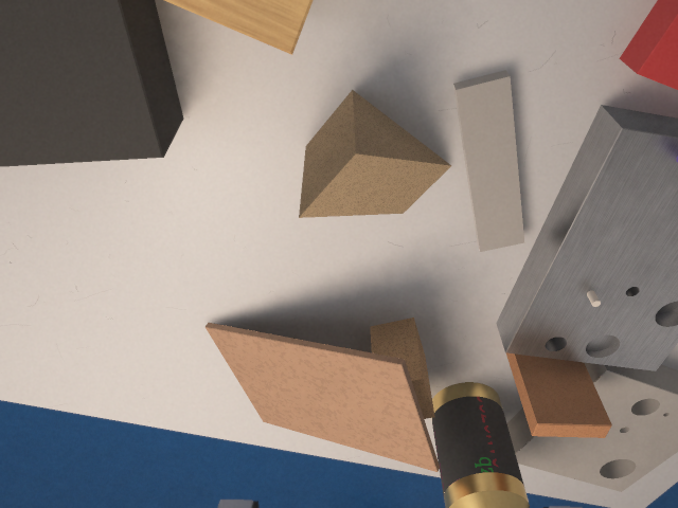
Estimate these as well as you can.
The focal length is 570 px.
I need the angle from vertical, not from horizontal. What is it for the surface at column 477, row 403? 0 degrees
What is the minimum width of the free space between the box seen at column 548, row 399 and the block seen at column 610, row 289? 8 millimeters
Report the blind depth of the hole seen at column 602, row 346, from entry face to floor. 7 millimeters
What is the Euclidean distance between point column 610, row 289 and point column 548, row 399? 91 millimeters
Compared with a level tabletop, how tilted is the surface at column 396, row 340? 90 degrees
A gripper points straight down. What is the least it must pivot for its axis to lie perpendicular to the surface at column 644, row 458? 0 degrees
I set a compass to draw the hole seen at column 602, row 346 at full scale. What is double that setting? 24 millimeters
